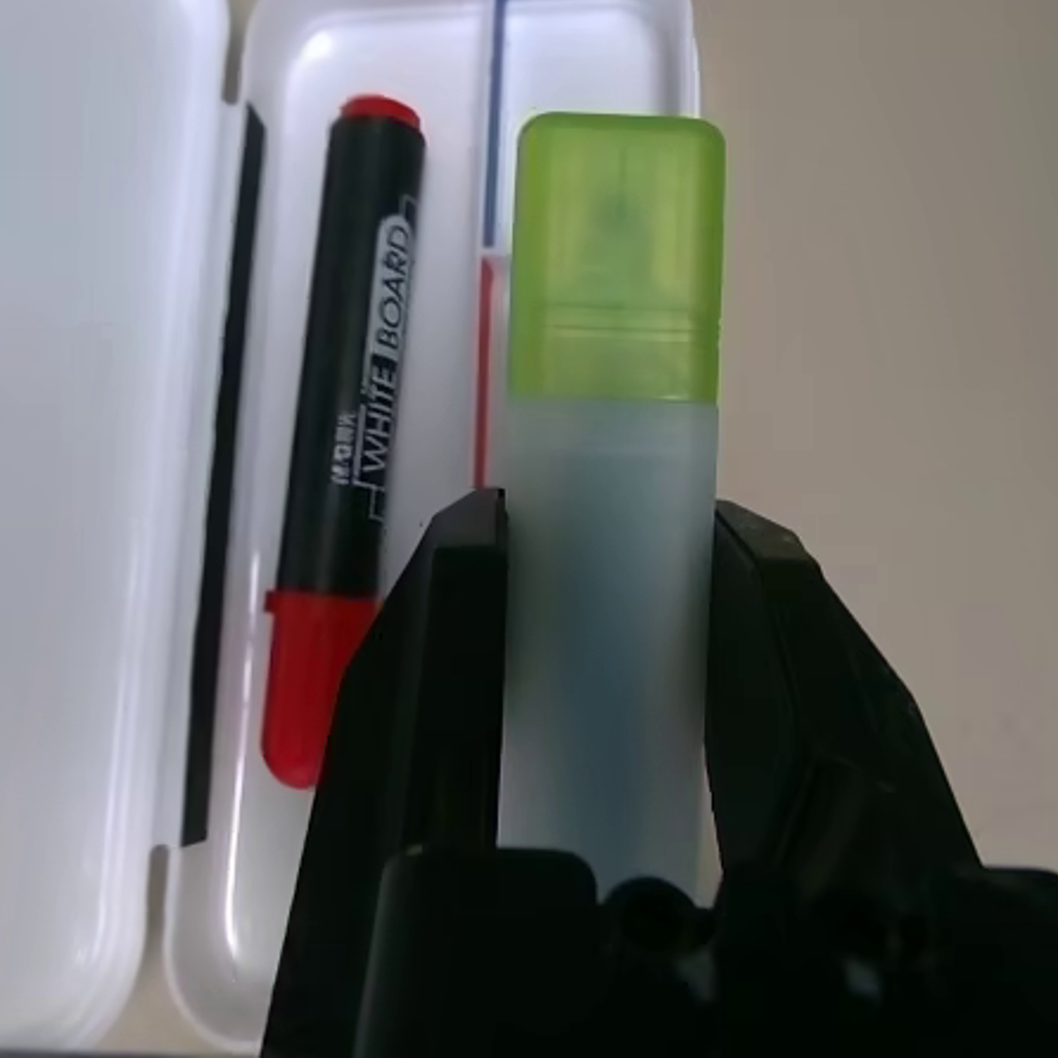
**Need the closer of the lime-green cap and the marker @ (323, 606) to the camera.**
lime-green cap

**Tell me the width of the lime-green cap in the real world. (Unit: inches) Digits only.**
1

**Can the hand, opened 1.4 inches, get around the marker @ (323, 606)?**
yes

